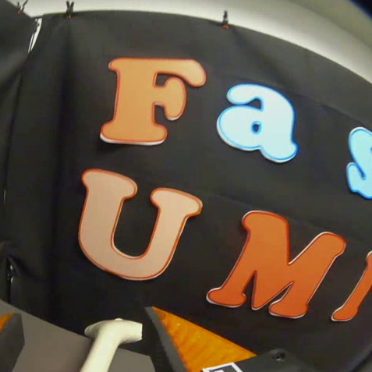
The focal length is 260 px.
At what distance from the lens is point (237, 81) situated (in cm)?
75.8

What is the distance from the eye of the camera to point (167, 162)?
71.3 cm

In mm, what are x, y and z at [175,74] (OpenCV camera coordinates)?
(-2, -396, 739)

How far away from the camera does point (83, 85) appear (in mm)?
725

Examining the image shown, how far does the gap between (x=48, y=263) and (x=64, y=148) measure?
18.20 inches

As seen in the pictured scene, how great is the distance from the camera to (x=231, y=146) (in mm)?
730

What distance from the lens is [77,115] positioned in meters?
0.723

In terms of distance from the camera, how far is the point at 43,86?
71.7 centimetres

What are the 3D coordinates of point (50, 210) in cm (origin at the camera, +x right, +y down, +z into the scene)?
(-43.5, 9.1, 74.2)

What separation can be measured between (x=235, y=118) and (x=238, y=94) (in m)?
0.098

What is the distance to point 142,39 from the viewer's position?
75.8cm

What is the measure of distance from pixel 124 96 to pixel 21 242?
653 millimetres

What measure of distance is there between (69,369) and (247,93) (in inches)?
34.93

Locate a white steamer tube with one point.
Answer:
[93, 369]

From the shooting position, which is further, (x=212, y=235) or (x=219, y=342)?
(x=212, y=235)

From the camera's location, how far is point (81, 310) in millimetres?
708

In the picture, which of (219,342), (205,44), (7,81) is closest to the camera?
(219,342)

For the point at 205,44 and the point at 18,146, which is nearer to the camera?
the point at 18,146
